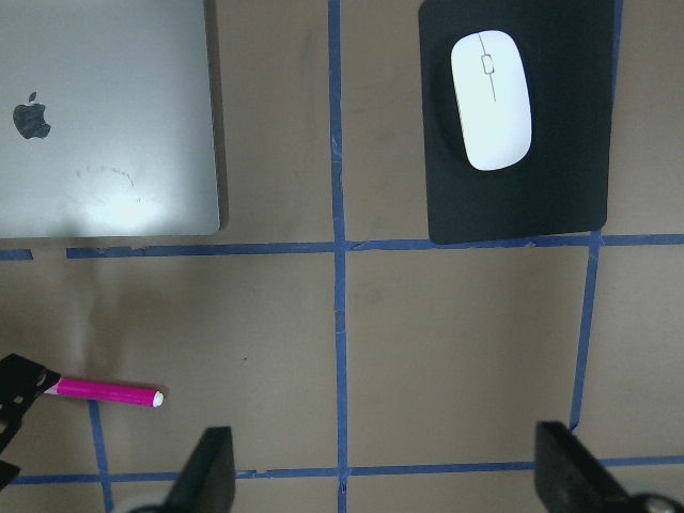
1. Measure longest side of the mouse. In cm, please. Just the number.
11.2
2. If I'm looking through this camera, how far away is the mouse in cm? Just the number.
40.0
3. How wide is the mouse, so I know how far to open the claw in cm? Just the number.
5.9
